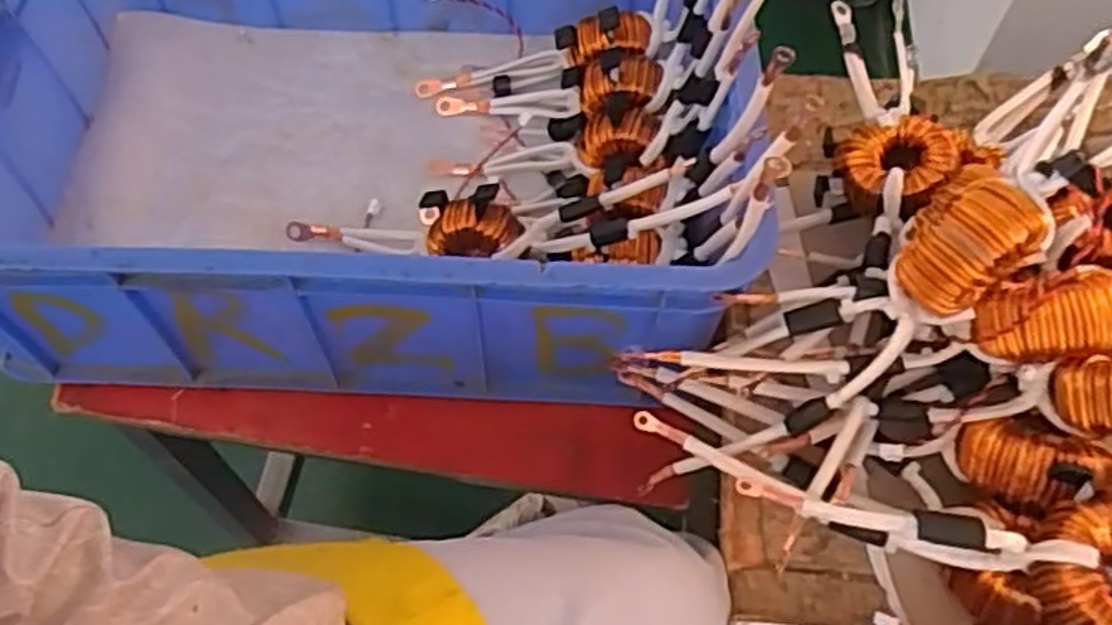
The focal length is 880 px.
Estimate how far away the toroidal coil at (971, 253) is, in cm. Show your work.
Edge pixels: (910, 302), (1024, 189)
Actual size ≈ 9.4 cm
Apparent size = sqrt((1024 - 910)^2 + (302 - 189)^2) = 161 px
Distance = focal length * actual size / apparent size = 880 * 9.4 / 161 = 51.4 cm
